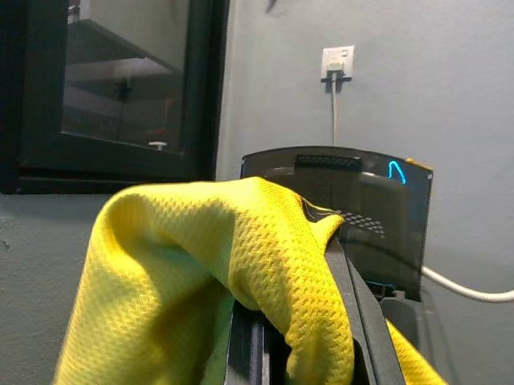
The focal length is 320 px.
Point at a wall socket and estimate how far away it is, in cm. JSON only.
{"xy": [338, 58], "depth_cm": 87.2}
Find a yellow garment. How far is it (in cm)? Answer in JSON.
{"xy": [175, 250], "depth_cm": 7.9}
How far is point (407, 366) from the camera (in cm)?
7.2
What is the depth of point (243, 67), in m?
0.976
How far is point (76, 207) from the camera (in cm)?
55.2
